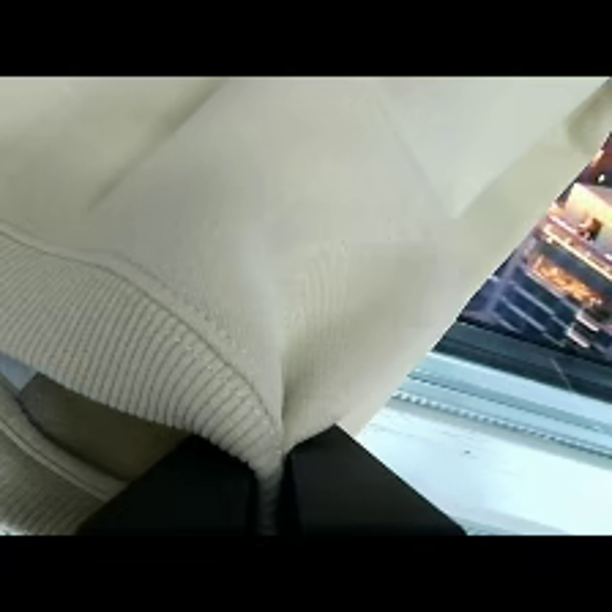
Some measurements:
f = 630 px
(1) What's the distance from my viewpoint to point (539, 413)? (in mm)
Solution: roughly 419 millimeters
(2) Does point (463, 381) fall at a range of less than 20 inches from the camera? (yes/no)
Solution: yes
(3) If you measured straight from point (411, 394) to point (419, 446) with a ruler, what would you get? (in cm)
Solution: roughly 4 centimeters
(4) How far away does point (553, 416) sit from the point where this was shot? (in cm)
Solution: roughly 42 centimeters
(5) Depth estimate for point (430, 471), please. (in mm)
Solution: roughly 443 millimeters
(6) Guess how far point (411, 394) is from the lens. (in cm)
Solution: roughly 42 centimeters
